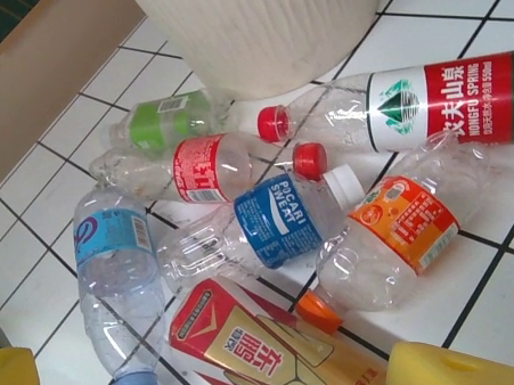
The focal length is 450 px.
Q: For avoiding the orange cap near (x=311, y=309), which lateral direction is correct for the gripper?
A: left
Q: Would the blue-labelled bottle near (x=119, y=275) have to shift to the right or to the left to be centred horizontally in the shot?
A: right
